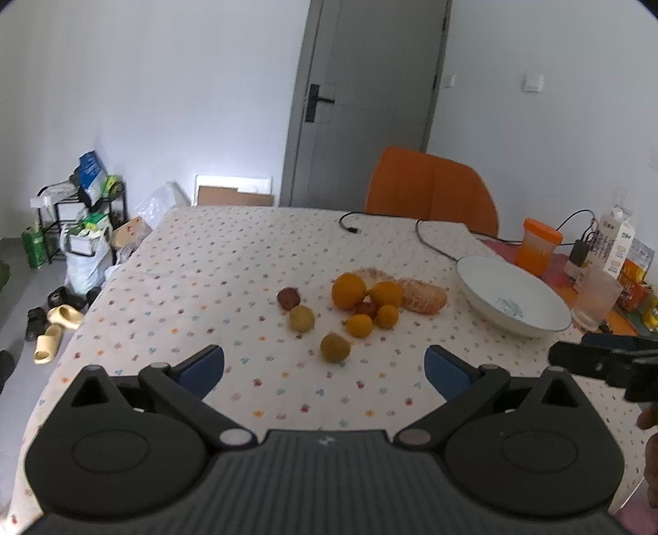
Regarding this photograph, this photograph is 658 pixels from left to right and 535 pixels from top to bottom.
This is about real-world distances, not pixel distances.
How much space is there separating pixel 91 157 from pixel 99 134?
0.184 metres

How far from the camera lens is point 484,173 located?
4.237 ft

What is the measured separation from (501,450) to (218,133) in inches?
71.80

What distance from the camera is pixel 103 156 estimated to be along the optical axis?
4.586 ft

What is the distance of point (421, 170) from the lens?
88.0 centimetres

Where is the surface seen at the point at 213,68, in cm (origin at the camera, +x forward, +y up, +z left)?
(132.7, 114.8, 63.1)

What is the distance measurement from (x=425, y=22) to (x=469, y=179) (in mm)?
1352

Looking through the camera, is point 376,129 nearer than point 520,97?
No

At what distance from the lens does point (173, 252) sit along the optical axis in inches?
15.89

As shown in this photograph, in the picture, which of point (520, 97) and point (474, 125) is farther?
point (474, 125)

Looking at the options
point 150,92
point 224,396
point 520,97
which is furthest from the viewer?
point 150,92

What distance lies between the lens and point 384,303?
348 mm

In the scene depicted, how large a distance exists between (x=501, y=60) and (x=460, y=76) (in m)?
0.358

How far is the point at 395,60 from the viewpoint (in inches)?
58.01

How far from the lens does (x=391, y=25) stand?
53.13 inches

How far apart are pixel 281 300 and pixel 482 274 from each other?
33.3 centimetres

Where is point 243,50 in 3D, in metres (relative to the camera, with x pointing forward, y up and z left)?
(1.312, 1.243, 0.461)

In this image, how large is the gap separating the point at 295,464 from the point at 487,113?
163.6cm

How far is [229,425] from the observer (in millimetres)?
63

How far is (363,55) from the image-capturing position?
1436 millimetres

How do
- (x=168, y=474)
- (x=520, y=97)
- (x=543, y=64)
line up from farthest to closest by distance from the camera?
(x=520, y=97) > (x=543, y=64) > (x=168, y=474)

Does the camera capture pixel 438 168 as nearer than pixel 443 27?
Yes

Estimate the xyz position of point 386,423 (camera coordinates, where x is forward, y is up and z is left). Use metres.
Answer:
(0.222, -0.118, -0.048)
